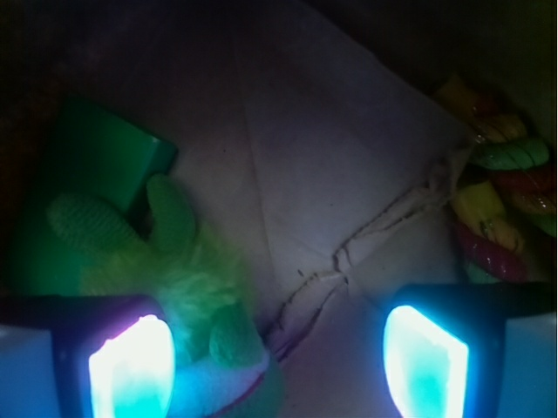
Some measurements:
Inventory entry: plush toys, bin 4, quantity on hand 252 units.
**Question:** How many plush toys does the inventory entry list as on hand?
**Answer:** The entry lists 252 units on hand.

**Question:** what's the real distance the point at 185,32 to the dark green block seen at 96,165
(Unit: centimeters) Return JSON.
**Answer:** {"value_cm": 4.9}

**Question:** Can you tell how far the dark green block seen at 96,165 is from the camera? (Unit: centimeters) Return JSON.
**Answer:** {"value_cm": 8.0}

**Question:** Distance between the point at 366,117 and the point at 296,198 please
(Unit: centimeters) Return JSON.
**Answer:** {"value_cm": 3.3}

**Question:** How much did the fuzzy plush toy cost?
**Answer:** The photo can't show what the plush toy cost.

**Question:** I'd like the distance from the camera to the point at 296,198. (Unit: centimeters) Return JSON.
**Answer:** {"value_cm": 9.1}

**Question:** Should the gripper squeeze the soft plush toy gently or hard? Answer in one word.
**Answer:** Gently

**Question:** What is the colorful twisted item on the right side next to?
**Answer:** It is next to the torn, creased edge of the cardboard.

